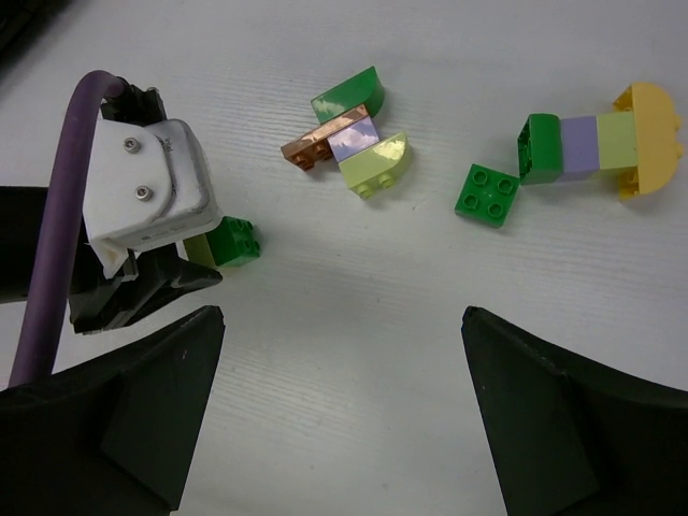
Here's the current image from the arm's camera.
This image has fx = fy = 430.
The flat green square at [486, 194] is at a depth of ten inches.
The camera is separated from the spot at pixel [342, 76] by twelve inches.
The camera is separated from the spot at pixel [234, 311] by thirteen inches.
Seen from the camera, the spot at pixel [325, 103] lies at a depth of eleven inches.
